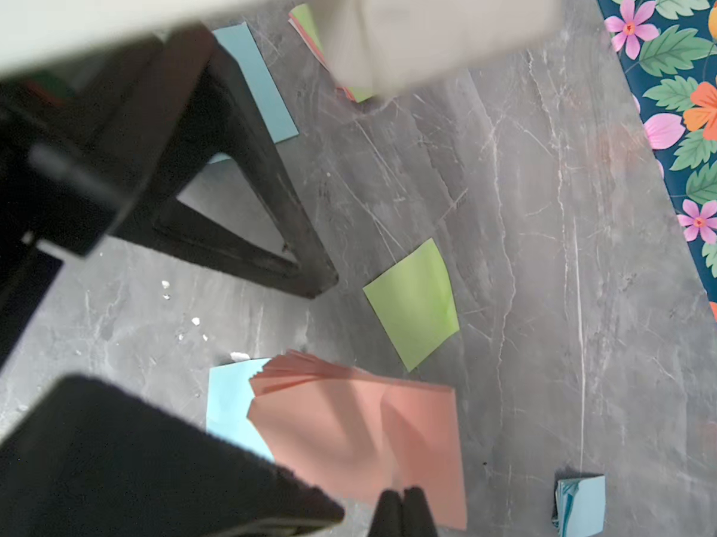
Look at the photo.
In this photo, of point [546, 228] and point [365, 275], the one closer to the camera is point [365, 275].
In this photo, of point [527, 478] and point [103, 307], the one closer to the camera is point [103, 307].
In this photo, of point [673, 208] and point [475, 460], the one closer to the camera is point [475, 460].
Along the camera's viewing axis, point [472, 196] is 0.359 meters out.
